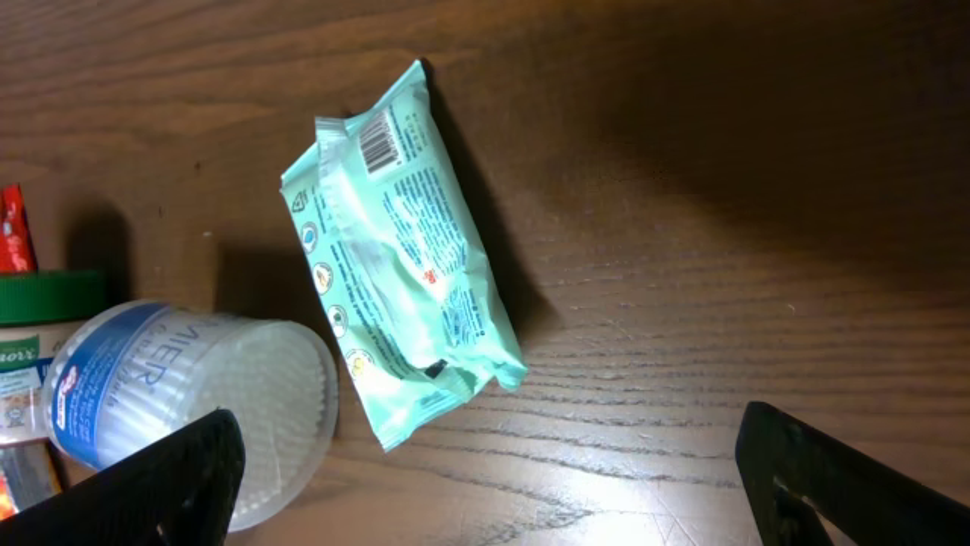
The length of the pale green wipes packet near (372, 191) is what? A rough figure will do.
0.13 m
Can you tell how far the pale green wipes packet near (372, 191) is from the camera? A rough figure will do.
0.19 m
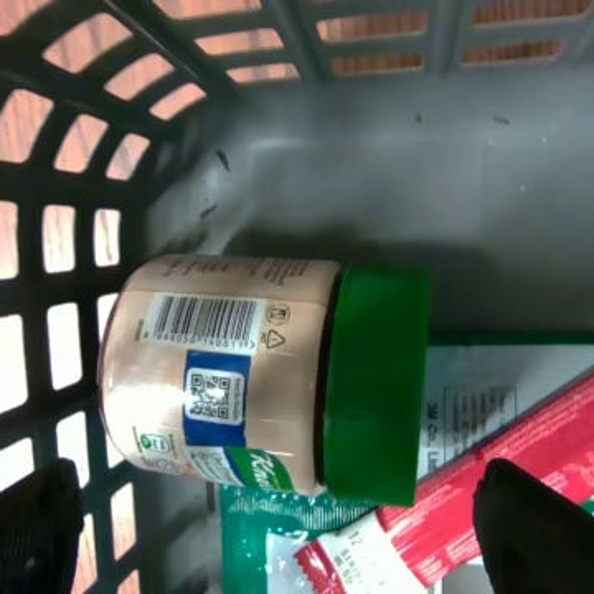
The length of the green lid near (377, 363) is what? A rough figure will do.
0.06 m
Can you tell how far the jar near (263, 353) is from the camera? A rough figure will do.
0.13 m
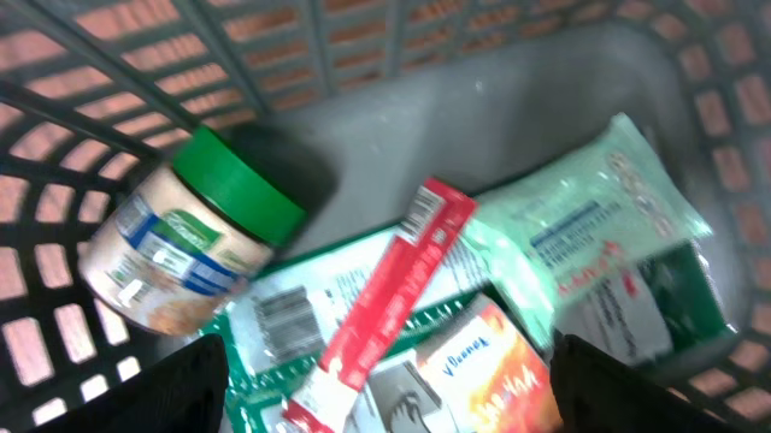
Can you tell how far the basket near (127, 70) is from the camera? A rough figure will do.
0.14 m
